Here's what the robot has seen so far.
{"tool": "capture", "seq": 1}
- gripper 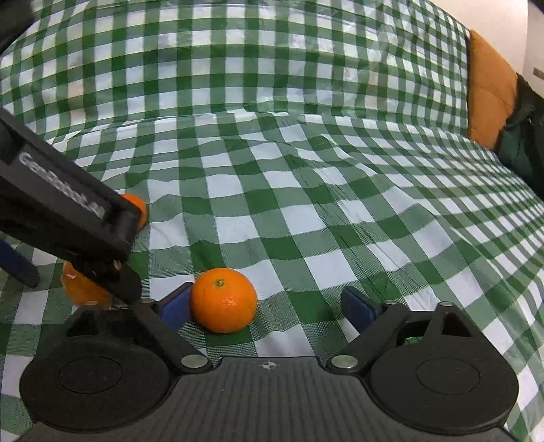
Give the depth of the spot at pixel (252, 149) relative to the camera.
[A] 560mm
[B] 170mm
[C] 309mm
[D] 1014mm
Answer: C
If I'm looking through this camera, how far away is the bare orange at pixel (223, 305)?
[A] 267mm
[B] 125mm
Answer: B
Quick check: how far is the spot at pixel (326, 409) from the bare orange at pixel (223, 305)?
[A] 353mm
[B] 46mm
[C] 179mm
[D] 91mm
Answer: D
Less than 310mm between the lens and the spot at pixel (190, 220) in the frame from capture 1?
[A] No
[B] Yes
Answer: B
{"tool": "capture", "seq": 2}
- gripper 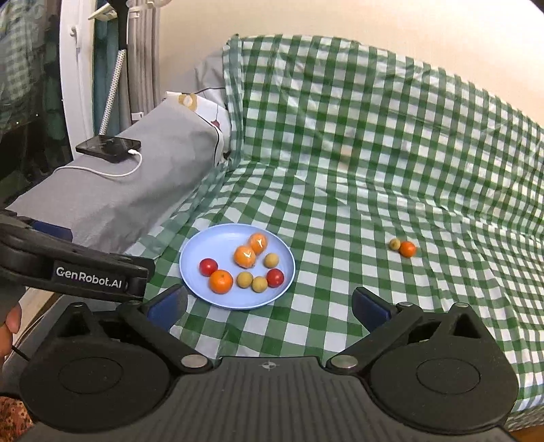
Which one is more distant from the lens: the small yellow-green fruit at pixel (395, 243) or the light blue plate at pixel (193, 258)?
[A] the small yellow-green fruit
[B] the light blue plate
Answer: A
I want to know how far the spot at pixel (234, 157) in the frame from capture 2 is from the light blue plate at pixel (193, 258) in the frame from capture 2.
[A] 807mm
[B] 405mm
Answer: B
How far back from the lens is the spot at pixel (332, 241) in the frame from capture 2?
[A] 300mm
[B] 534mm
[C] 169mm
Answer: B
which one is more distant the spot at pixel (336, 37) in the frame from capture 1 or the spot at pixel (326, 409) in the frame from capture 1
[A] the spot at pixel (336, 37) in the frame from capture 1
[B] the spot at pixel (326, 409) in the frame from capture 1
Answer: A
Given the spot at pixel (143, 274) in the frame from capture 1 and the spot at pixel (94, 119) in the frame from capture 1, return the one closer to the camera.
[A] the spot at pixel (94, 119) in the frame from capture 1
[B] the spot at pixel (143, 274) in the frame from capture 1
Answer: B
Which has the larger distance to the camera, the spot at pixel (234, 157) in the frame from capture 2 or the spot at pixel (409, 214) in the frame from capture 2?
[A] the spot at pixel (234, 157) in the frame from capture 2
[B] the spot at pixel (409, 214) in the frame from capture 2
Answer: A
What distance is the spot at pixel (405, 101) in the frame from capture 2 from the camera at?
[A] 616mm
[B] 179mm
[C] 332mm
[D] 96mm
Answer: A
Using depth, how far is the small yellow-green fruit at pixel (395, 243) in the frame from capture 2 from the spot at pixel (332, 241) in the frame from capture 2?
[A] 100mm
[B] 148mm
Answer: B
